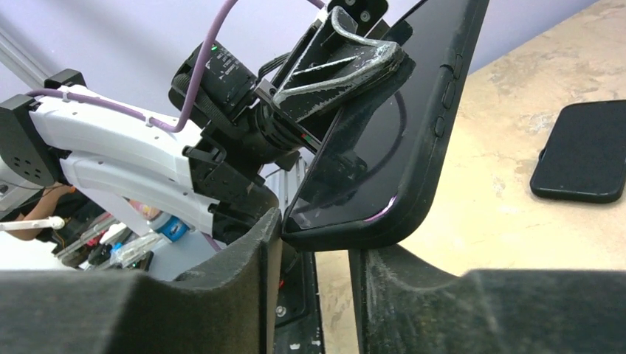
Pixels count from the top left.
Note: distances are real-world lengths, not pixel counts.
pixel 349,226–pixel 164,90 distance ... 0.617 m
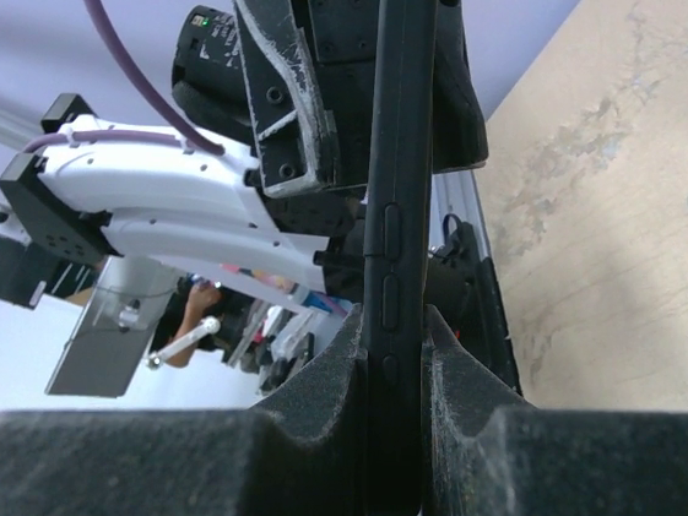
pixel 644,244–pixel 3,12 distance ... 0.721 m
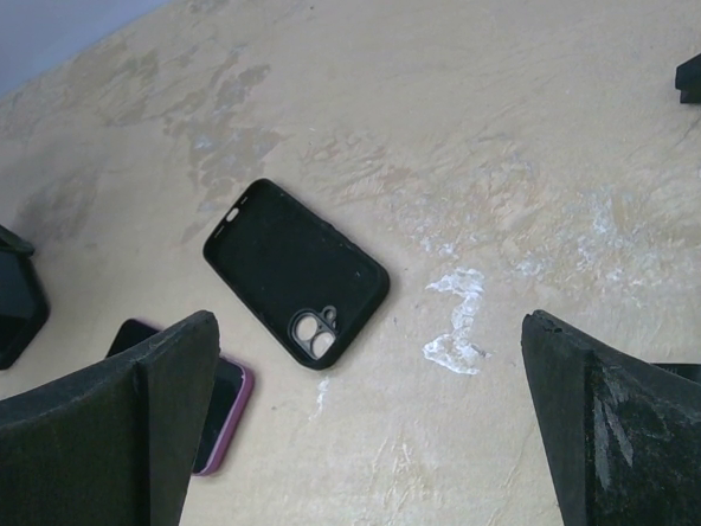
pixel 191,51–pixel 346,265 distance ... 0.342 m
